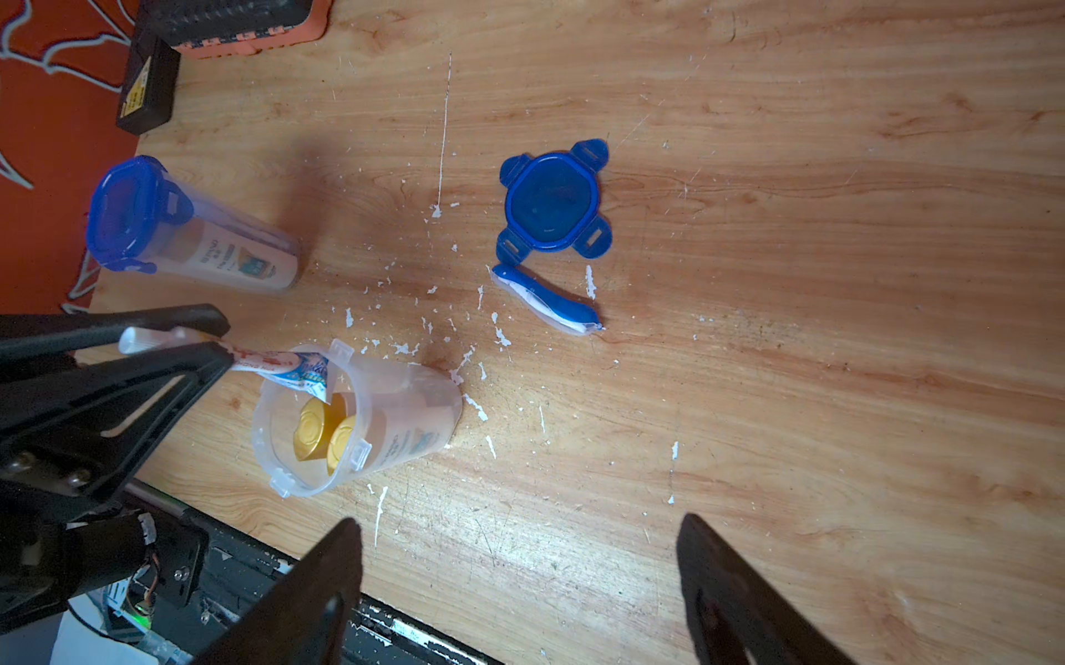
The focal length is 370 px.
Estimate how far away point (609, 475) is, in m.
0.29
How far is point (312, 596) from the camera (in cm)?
7.3
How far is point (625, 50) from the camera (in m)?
0.34
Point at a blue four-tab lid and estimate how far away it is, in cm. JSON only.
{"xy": [552, 188], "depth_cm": 33.8}
